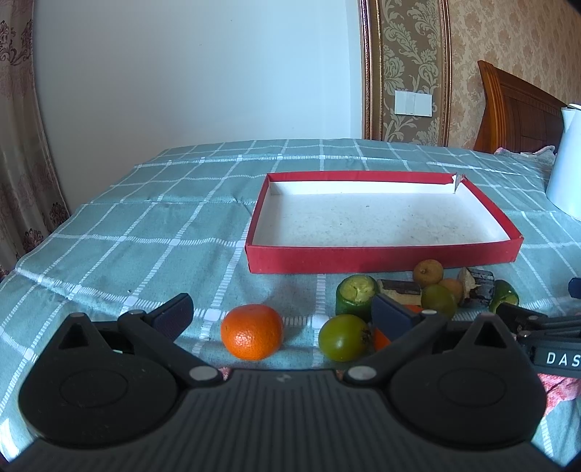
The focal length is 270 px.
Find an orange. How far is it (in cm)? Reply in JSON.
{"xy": [251, 332], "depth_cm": 16.0}
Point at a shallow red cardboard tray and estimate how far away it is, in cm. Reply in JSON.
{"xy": [297, 233], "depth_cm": 31.0}
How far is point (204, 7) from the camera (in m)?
0.65
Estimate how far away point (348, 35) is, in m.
0.76
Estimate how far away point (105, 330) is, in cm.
7.9
